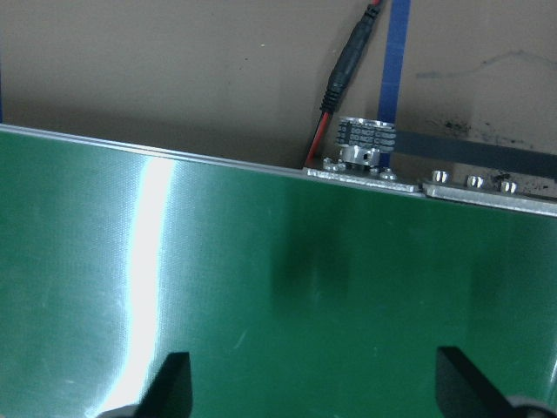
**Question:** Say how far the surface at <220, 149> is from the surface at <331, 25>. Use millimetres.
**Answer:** 94 millimetres

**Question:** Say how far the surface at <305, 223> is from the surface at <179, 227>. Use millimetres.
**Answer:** 57 millimetres

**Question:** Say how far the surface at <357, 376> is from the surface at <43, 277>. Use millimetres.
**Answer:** 159 millimetres

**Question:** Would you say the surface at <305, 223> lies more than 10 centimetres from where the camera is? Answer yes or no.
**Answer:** yes

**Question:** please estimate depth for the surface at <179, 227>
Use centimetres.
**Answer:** 18.3 centimetres

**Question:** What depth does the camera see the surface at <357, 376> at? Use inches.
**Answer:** 7.3 inches

